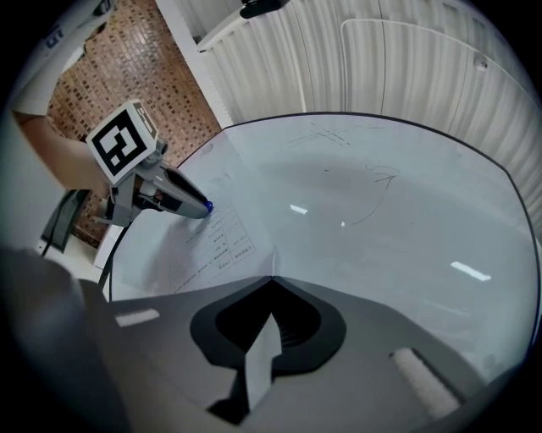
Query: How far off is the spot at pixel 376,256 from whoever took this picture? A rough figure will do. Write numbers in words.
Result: nine centimetres
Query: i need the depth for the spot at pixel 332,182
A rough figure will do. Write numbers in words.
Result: sixteen centimetres
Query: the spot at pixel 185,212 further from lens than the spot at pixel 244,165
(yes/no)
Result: no
